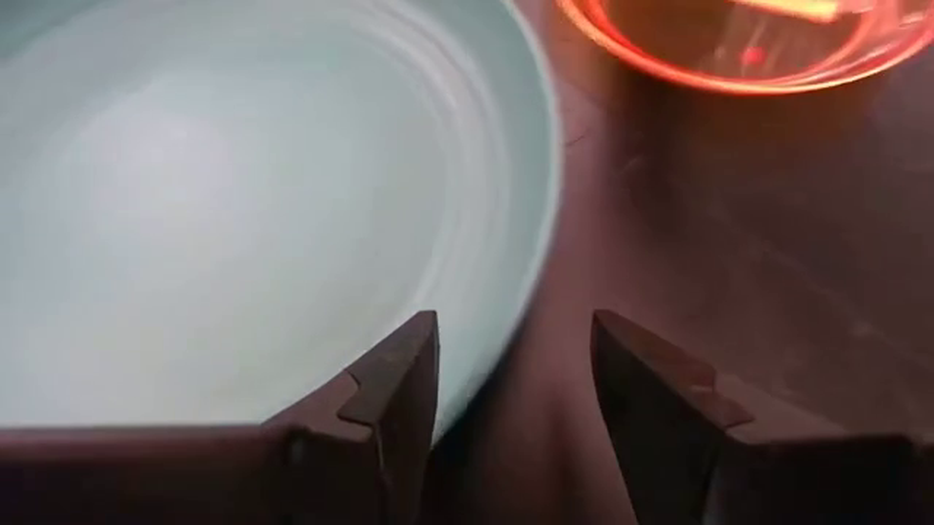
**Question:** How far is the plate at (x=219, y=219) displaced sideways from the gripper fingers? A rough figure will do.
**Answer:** 0.09 meters to the left

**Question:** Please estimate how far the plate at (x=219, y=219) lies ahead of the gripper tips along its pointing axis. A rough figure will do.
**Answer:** 0.05 meters

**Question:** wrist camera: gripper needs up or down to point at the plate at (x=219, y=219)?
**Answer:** up

